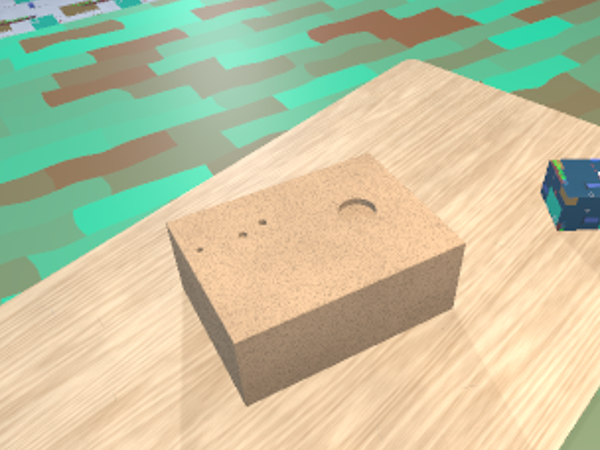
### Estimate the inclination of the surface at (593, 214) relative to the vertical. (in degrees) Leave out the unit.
0

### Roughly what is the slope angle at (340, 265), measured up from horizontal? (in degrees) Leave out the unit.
0

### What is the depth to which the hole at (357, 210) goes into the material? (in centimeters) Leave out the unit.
0.5

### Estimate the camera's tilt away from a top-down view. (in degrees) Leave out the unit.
49

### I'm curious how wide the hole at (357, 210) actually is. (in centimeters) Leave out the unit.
2.5

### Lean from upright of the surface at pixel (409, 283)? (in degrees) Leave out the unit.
0

